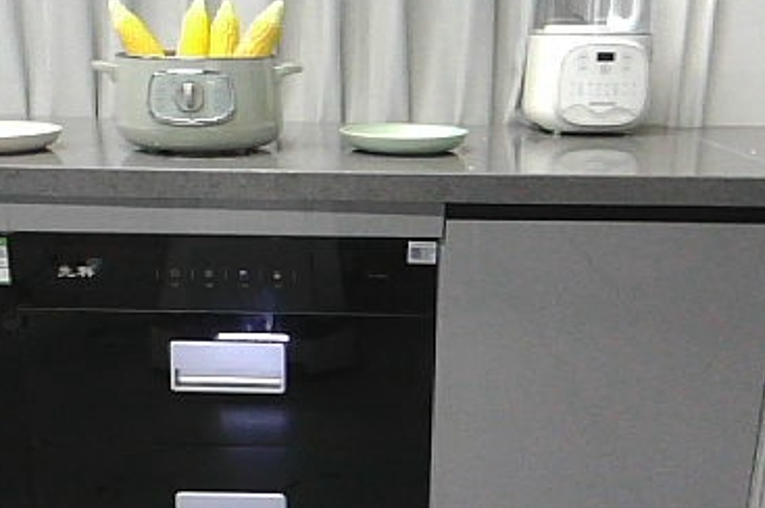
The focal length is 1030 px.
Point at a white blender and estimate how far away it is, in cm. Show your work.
Location: (590, 23)
Endpoints: (534, 18), (649, 21)
Size in pixels = √((649 − 534)² + (21 − 18)²) = 115 px
True size ≈ 21.1 cm
Distance = focal length × true size / size in pixels = 1030 × 21.1 / 115 = 189.0 cm
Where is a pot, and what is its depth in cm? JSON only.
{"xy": [194, 103], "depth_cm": 142.1}
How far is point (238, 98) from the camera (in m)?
1.45
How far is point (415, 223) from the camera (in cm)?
138.9
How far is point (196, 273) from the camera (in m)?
1.42
